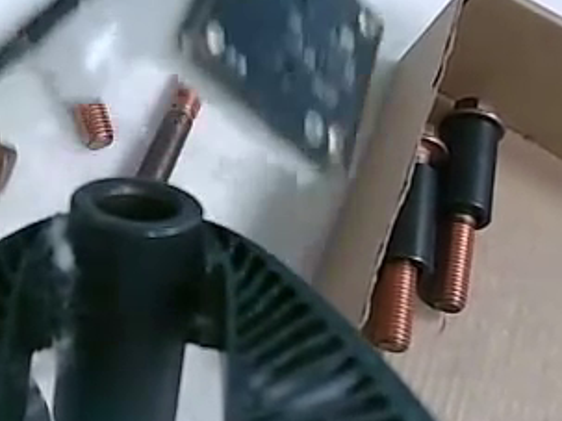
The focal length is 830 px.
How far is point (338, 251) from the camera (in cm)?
24.2
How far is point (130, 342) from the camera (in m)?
0.120
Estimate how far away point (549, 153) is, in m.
0.304
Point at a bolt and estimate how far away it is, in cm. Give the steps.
Position in the image: (472, 130)
Edge pixels: (441, 203), (491, 208)
Apparent size = sqrt((491 - 441)^2 + (208 - 203)^2) = 50 px
True size ≈ 1.5 cm
Distance from the camera = focal length * true size / apparent size = 830 * 1.5 / 50 = 24.9 cm
